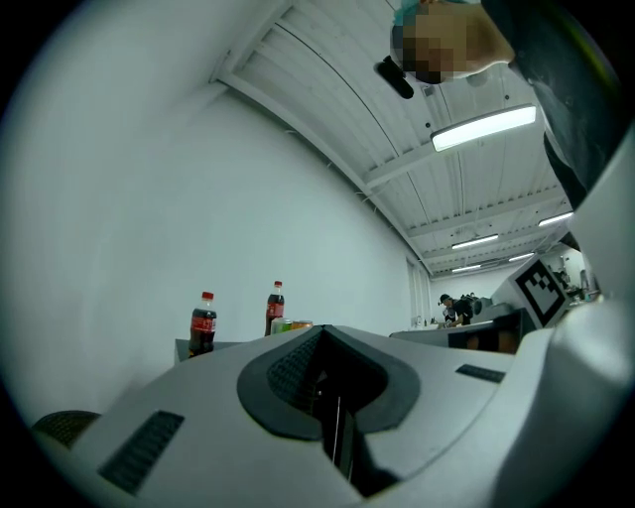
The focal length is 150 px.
The camera's distance to pixel (375, 310) comes out to 169.1 cm.
Measured from the camera, pixel (288, 218) is 104.8 cm away.
A straight line from pixel (422, 185) to pixel (426, 257) would be 283.0 cm long.
Seen from the camera, pixel (426, 257) lies further off than pixel (264, 125) by about 282.7 cm.
From pixel (288, 218) to pixel (264, 125) it is 92.1 cm.
